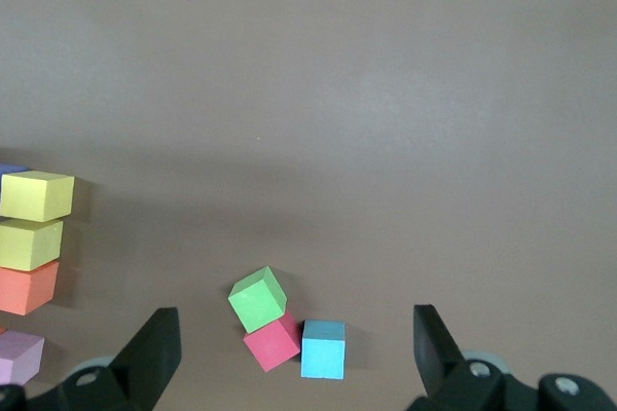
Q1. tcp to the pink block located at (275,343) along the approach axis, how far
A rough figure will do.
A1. Around 38 cm.

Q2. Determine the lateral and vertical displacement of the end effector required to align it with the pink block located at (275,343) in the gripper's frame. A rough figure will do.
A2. Left: 6 cm, then down: 24 cm.

